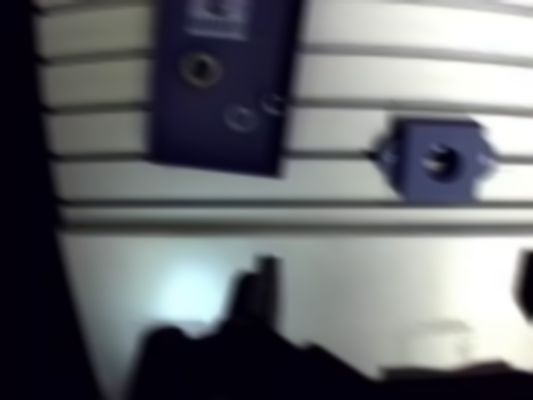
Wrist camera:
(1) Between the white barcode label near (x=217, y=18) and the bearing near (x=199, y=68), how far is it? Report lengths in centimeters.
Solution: 4.8
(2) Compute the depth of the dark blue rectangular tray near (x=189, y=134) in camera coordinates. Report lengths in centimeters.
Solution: 45.8
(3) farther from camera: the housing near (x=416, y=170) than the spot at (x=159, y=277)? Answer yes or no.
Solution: No.
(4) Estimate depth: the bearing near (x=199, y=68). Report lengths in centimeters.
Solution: 43.1
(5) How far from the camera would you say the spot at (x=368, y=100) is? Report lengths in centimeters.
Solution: 45.0
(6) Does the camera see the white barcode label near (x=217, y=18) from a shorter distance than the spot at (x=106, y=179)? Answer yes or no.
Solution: Yes.
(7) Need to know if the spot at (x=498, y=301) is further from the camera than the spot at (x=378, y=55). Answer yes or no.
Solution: Yes.
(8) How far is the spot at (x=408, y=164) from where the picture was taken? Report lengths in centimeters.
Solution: 43.8
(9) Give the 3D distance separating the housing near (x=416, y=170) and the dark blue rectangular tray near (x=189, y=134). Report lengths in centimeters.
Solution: 21.2
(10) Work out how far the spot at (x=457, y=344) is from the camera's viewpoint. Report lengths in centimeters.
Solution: 53.5
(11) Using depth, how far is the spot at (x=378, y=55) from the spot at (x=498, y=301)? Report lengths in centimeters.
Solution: 30.8
